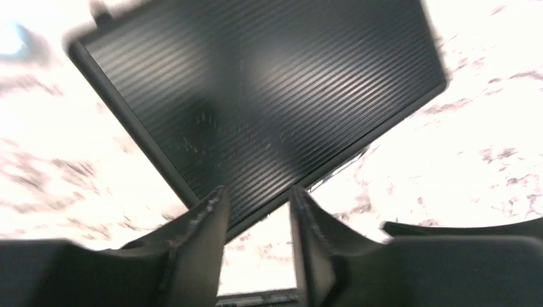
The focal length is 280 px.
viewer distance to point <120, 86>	8.0 in
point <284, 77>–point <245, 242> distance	7.8 in
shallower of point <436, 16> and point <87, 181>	Point <87, 181>
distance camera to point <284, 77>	9.4 in
